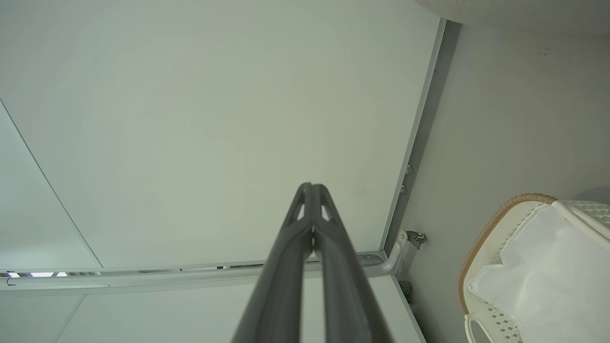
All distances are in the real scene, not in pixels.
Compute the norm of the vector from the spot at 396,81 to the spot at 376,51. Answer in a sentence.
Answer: The actual distance between the spot at 396,81 and the spot at 376,51 is close to 10.5 cm.
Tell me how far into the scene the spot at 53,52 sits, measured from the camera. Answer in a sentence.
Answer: By my estimate, the spot at 53,52 is 54.3 cm from the camera.
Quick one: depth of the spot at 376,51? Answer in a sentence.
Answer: The distance between the lens and the spot at 376,51 is 61.3 cm.
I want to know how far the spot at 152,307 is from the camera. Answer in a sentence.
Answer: The range from the camera to the spot at 152,307 is 79.6 cm.
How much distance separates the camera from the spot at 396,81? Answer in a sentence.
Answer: The camera is separated from the spot at 396,81 by 65.7 cm.
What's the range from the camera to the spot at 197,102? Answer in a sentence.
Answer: Seen from the camera, the spot at 197,102 lies at a depth of 64.3 cm.
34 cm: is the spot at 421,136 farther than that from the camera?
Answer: Yes.
